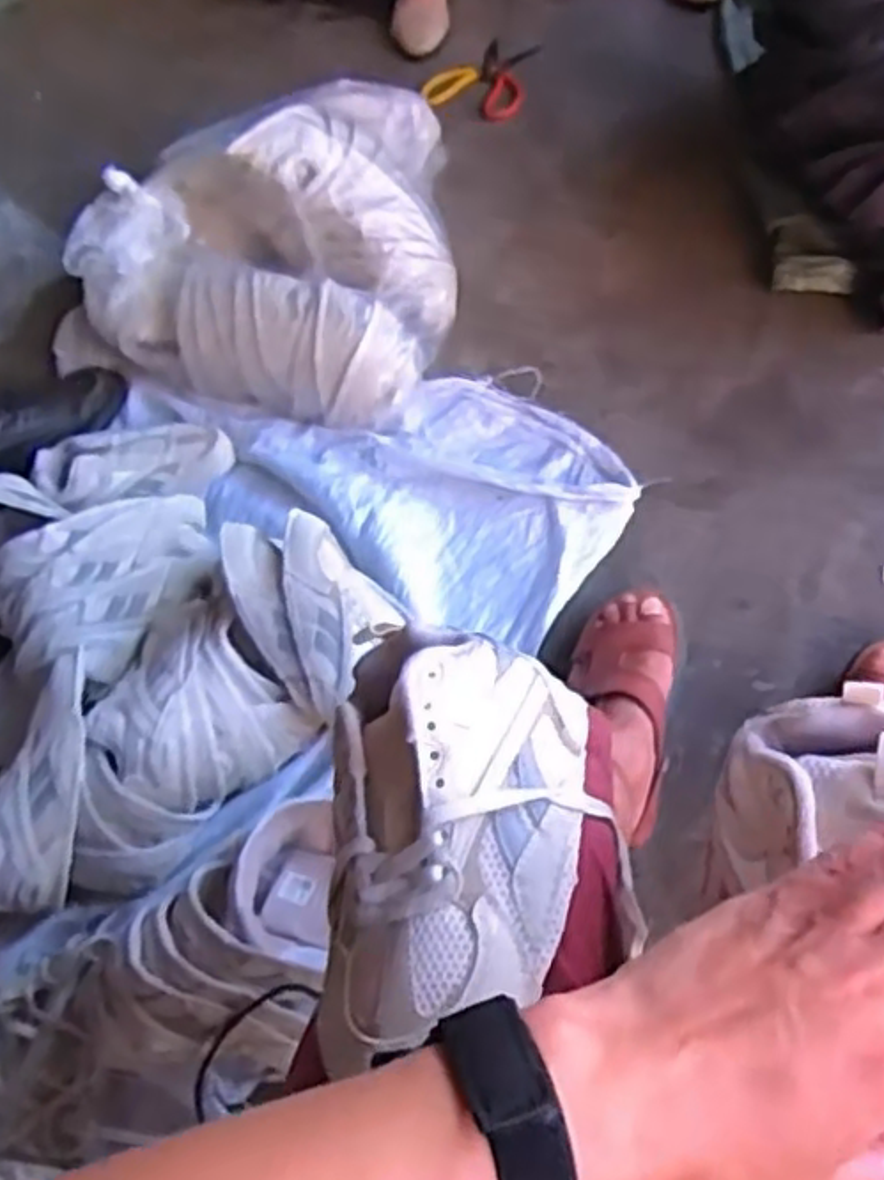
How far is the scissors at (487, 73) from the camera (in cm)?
142.2
